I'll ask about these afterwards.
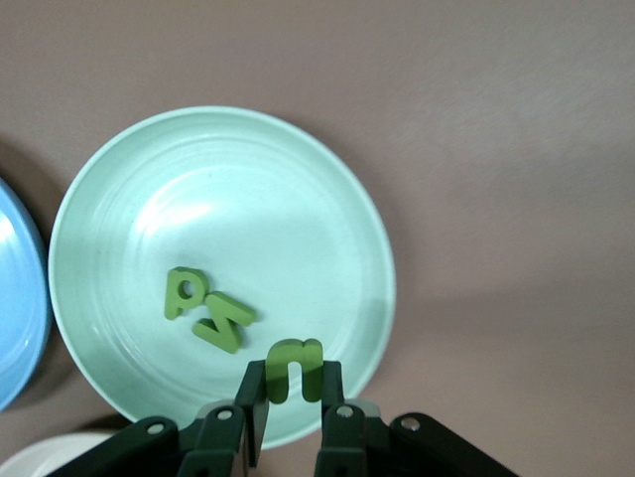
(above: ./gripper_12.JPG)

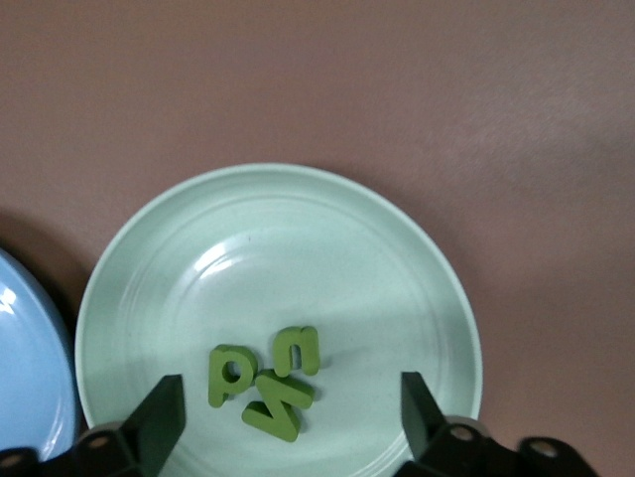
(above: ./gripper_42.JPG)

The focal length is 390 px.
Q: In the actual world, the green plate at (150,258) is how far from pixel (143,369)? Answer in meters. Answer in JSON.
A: {"value_m": 0.062}
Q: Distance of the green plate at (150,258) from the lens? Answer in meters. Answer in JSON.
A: {"value_m": 0.196}
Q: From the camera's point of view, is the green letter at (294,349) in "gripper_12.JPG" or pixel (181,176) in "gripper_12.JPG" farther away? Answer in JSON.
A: {"value": "pixel (181,176) in \"gripper_12.JPG\""}
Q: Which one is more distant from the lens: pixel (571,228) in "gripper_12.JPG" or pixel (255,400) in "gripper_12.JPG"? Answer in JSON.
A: {"value": "pixel (571,228) in \"gripper_12.JPG\""}
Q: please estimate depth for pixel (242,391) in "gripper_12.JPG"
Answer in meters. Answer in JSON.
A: {"value_m": 0.133}
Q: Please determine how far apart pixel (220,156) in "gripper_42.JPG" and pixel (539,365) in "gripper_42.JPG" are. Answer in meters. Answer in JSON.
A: {"value_m": 0.199}
